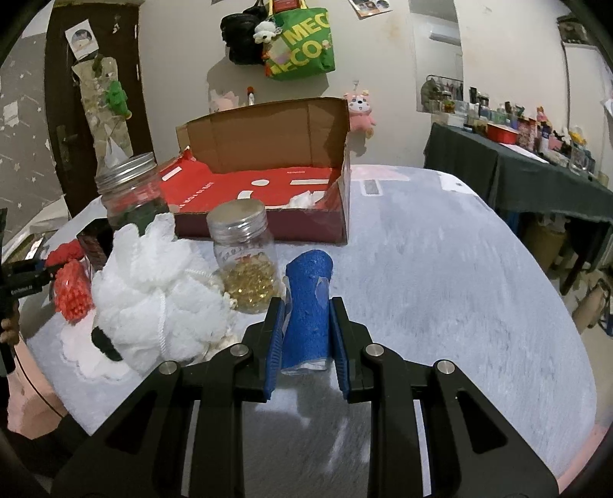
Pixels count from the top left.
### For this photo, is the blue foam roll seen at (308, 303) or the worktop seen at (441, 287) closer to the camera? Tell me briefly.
the blue foam roll

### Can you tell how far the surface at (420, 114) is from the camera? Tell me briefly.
41.1 inches or so.

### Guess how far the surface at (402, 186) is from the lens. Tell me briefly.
Maybe 14.0 inches.

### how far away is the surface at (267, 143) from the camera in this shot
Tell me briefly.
17.4 inches from the camera.

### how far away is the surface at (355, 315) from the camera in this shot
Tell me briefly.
Estimated at 6.5 inches.

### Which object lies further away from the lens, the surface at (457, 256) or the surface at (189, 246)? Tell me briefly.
The farther one is the surface at (457, 256).

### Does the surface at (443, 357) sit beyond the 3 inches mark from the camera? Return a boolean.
True

